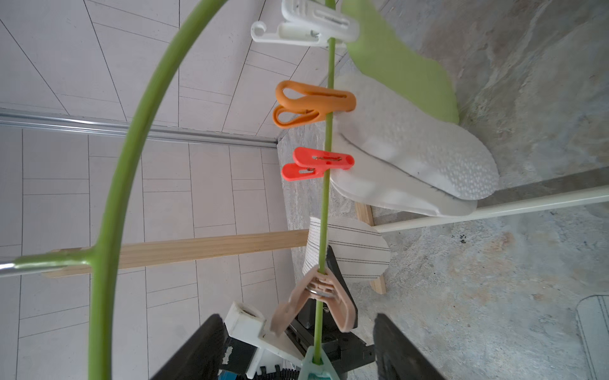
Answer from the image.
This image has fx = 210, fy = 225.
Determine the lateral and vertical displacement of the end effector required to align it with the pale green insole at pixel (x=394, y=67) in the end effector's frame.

85 millimeters to the right, 102 millimeters up

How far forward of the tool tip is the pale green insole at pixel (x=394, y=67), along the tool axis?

roughly 152 millimeters

